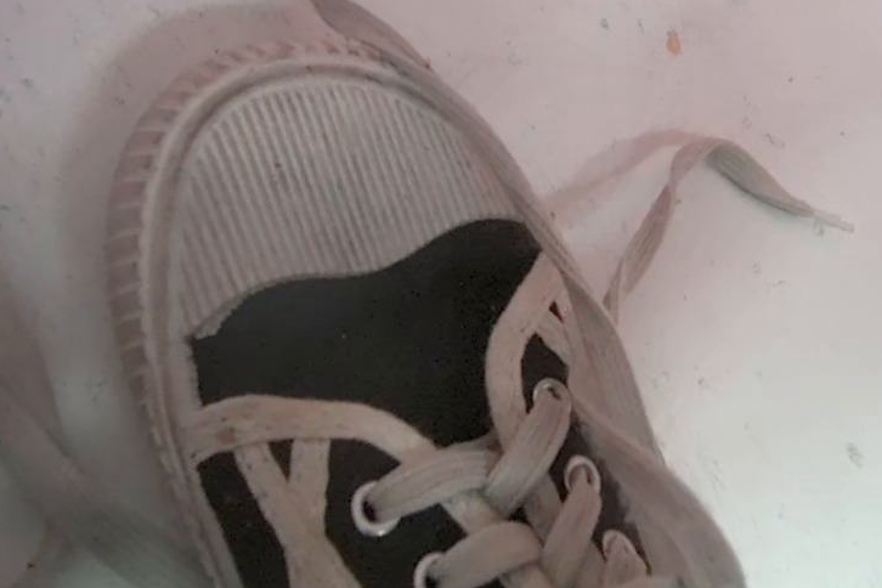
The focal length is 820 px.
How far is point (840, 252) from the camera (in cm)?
27.7
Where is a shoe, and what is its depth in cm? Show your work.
Pixel: (451, 529)
Edges: (176, 487), (570, 256)
Span in the image = √((570 − 176)² + (487 − 256)²) = 457 px
Physical span ≈ 8.7 cm
Distance = focal length × physical span / span in the image = 820 × 8.7 / 457 = 15.6 cm
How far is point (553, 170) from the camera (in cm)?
22.5
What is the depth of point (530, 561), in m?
0.144
